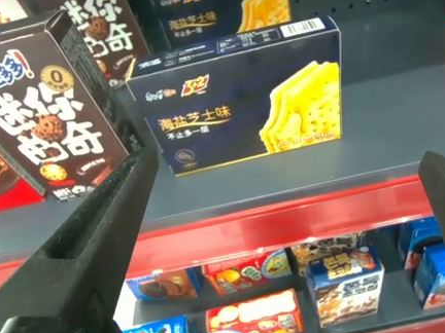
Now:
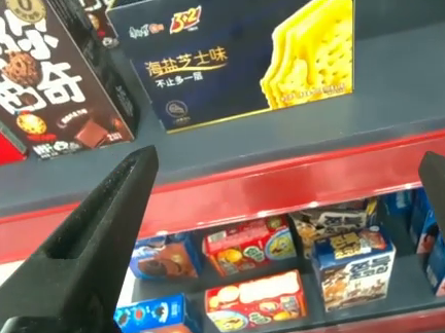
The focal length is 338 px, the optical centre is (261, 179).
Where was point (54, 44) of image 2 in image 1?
[79, 108]
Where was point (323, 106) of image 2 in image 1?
[316, 150]
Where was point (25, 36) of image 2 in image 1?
[54, 102]
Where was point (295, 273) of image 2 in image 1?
[291, 292]
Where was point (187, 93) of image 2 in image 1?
[195, 143]
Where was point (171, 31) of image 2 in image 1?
[182, 94]
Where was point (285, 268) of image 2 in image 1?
[282, 287]
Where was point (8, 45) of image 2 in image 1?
[39, 110]
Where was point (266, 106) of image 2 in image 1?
[264, 151]
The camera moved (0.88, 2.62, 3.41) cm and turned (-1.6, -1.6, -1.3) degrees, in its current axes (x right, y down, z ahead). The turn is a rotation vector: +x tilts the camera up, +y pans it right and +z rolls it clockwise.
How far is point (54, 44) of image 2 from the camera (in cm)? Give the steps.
Same point in image 1: (79, 108)
Lens distortion: small
With the camera's turn undone = (79, 108) rotated by (1.6, 1.6, 1.3) degrees = (92, 95)
Disparity in y = 95 − 44 = 51 px
Pixels from centre = 95 − 179 = -84 px
Depth = (focal length × move down − pixels from centre × move ahead) ÷ disparity = (338 × 2.62 − (-84) × 3.41) ÷ 51 = (885.56 − (-286.44)) ÷ 51 = 1172 ÷ 51 = 23.0 cm
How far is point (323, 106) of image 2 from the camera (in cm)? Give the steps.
Same point in image 1: (316, 150)
Lens distortion: small
With the camera's turn undone = (316, 150) rotated by (1.6, 1.6, 1.3) degrees = (327, 142)
Disparity in y = 142 − 106 = 36 px
Pixels from centre = 142 − 179 = -37 px
Depth = (focal length × move down − pixels from centre × move ahead) ÷ disparity = (338 × 2.62 − (-37) × 3.41) ÷ 36 = (885.56 − (-126.17)) ÷ 36 = 1011.73 ÷ 36 = 28.1 cm
